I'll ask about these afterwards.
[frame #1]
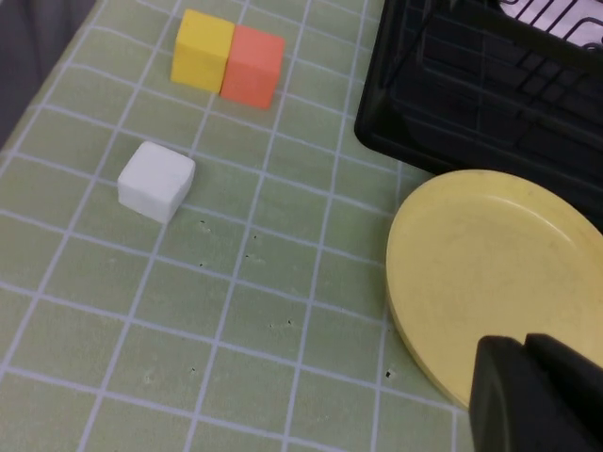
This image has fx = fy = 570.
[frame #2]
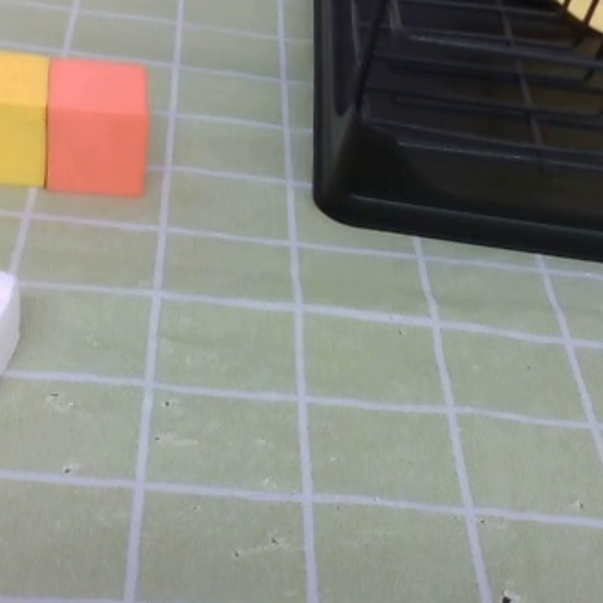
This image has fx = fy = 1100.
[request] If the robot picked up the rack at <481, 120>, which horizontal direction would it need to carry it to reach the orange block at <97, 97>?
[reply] left
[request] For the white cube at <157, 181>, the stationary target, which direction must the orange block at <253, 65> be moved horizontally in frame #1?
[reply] left
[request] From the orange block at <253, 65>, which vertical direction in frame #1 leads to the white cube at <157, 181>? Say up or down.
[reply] down
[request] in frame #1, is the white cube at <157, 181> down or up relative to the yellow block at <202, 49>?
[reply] down
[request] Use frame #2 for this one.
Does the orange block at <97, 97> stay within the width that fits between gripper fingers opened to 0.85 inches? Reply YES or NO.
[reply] NO
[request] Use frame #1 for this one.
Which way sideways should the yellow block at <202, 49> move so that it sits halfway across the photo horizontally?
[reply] right
